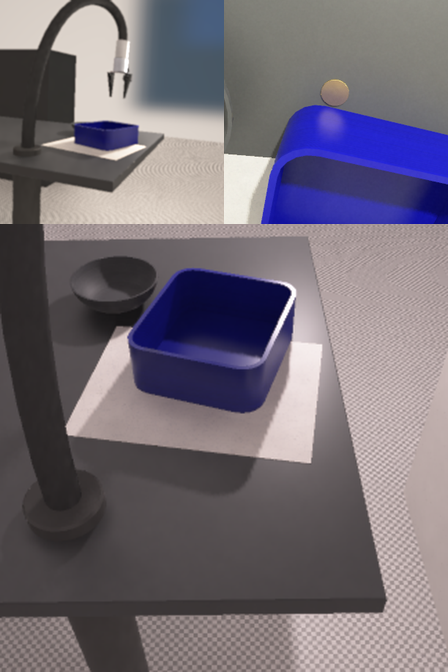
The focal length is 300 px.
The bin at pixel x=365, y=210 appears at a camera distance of 32.8 cm.
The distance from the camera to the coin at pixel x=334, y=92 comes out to 27.0 cm.
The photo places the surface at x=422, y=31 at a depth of 24.8 cm.
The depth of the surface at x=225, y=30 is 25.1 cm.
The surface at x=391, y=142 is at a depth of 24.7 cm.
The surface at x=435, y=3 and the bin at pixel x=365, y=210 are 21.7 cm apart.
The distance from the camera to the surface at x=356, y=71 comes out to 26.4 cm.
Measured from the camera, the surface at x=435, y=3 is 23.9 cm away.
